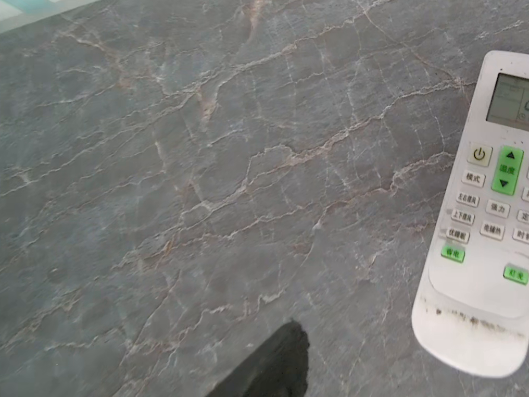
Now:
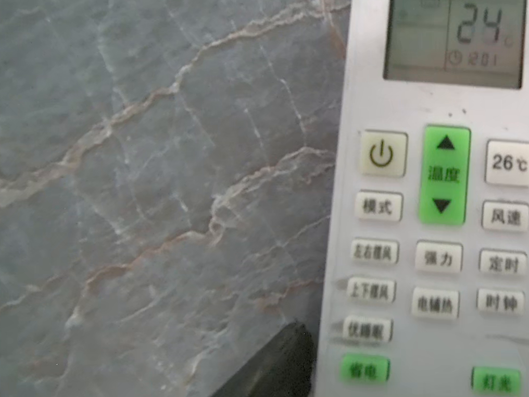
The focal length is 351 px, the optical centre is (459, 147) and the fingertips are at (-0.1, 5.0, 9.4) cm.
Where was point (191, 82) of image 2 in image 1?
[390, 114]
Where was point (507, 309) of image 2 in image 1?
[527, 240]
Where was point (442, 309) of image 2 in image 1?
[495, 232]
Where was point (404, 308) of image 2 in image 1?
[477, 228]
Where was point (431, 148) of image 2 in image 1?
[503, 156]
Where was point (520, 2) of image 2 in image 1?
out of view
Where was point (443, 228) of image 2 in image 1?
[502, 195]
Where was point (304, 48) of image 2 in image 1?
[448, 102]
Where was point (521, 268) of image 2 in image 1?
out of view
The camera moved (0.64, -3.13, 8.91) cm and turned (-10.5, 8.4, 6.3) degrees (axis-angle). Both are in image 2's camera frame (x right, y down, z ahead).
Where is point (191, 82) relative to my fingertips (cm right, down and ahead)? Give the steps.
Match in image 1: (390, 114)
Lens distortion: small
With the camera's turn undone = (390, 114) rotated by (10.5, -8.4, -6.3) degrees = (324, 56)
Parallax in x = 324 - 191 = 133 px
Pixels from centre = 324 - 459 = -135 px
Depth = (focal length · move right - pixels from centre · move ahead) / parallax = (351 · 0.64 - (-135) · 8.91) / 133 = (224.64 - (-1202.85)) / 133 = 1427.49 / 133 = 10.7 cm
Right of the camera = (x - centre x) · depth / focal length = (191 - 459) · 10.7 / 351 = -8.2 cm
Down from the camera = (y - centre y) · depth / focal length = (82 - 147) · 10.7 / 351 = -2.0 cm
Offset = (right, down, depth) - fingertips = (-8.2, -2.0, 10.7) - (-0.1, 5.0, 9.4) = (-8.1, -7.0, 1.3) cm
Would closing now pinch that exact spot? no
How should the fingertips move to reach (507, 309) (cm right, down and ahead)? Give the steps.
Match in image 1: (527, 240)
Lens distortion: small
With the camera's turn undone = (527, 240) rotated by (10.5, -8.4, -6.3) degrees = (479, 168)
Parallax in y = 168 - 309 = -141 px
Pixels from centre = 168 - 147 = 21 px
Depth = (focal length · move down - pixels from centre · move ahead) / parallax = (351 · (-3.13) - 21 · 8.91) / (-141) = (-1098.63 - 187.11) / (-141) = -1285.74 / (-141) = 9.1 cm
Right of the camera ≈ 1.3 cm
Down from the camera ≈ 4.0 cm
Offset = (right, down, depth) - fingertips = (1.3, 4.0, 9.1) - (-0.1, 5.0, 9.4) = (1.4, -1.0, -0.3) cm
Would closing now pinch that exact spot? maybe
